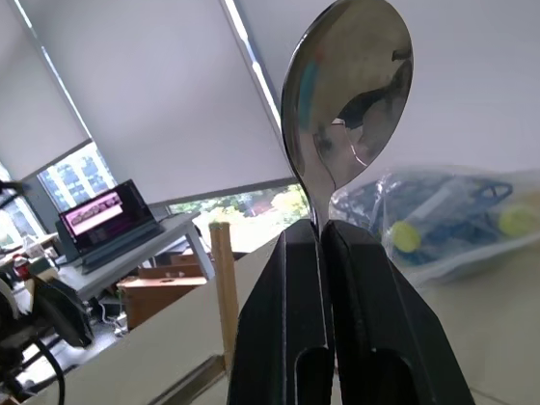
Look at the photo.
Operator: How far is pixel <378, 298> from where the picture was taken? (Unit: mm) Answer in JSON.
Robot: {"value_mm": 65}
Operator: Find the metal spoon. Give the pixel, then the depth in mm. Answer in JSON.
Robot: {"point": [348, 80], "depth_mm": 106}
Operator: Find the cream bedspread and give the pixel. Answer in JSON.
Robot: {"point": null}
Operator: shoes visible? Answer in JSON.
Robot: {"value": false}
